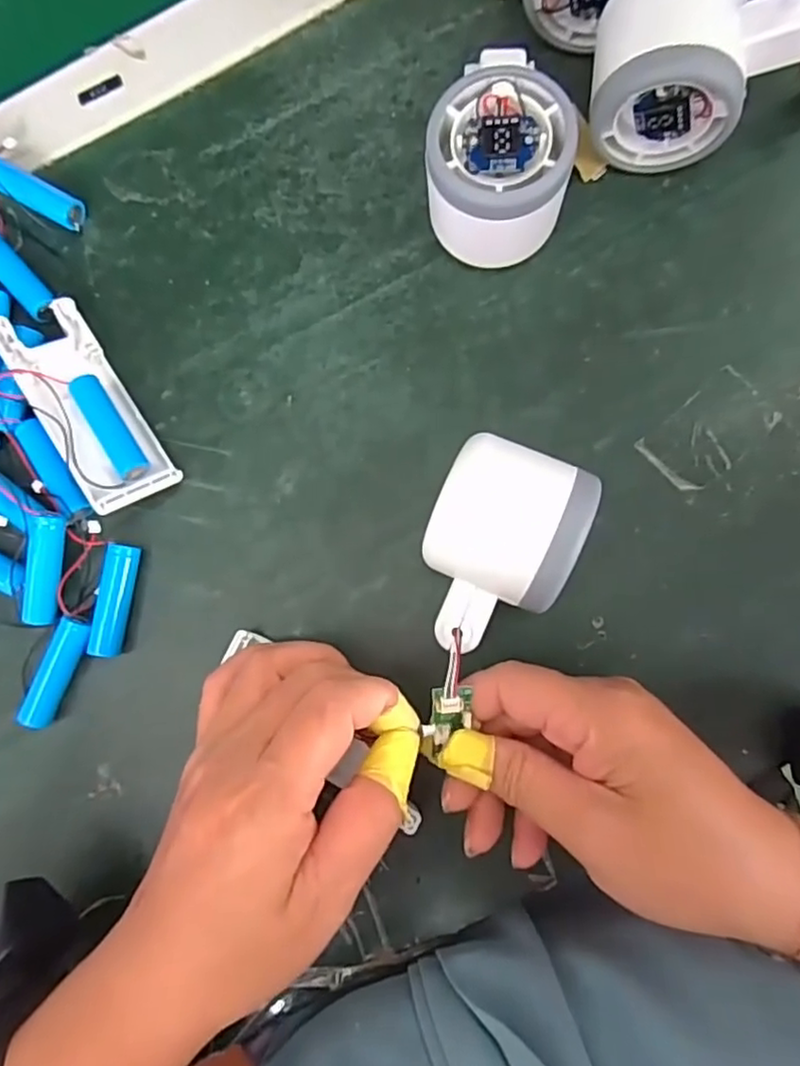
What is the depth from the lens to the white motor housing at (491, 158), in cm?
27.0
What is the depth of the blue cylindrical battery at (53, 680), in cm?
28.4
